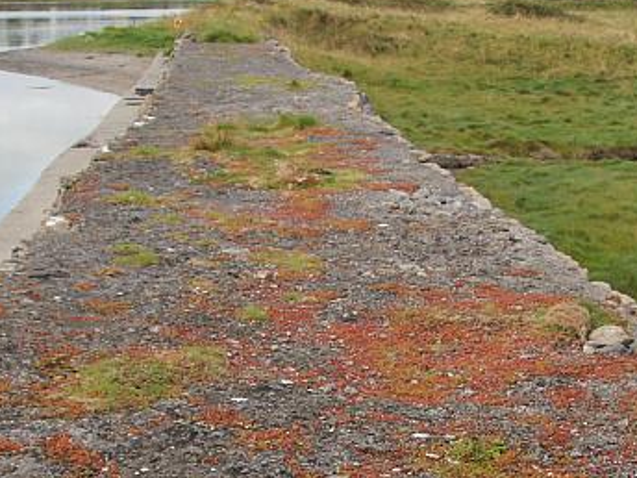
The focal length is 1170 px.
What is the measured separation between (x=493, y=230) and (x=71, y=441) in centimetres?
604

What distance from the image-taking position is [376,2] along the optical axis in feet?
186

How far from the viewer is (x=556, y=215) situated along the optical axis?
14.0m

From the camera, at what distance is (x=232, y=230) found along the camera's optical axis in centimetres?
1094

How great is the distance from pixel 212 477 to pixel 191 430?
23.5 inches

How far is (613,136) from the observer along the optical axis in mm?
19971

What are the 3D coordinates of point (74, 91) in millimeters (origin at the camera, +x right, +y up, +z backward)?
(-6862, 4114, -33315)

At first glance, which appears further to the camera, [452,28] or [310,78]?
[452,28]

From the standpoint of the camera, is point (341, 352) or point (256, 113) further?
point (256, 113)

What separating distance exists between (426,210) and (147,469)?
267 inches

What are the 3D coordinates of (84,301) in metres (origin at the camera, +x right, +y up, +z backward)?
(-1.70, -0.45, -8.45)

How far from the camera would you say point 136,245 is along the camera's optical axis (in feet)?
33.6

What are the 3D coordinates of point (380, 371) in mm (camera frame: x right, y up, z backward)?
(373, -797, -6979)

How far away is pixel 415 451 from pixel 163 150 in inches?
411

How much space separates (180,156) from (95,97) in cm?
1759

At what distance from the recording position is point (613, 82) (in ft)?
91.1

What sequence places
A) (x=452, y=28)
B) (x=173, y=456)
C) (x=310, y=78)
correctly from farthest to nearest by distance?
(x=452, y=28) > (x=310, y=78) > (x=173, y=456)

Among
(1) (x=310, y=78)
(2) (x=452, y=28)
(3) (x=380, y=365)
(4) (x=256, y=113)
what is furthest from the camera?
(2) (x=452, y=28)

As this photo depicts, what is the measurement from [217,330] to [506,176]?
9.22 m

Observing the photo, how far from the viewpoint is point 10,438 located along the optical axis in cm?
581

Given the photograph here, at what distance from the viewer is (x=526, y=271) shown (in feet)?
31.0

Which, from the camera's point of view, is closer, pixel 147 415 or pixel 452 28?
pixel 147 415

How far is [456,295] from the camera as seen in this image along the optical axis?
872 cm
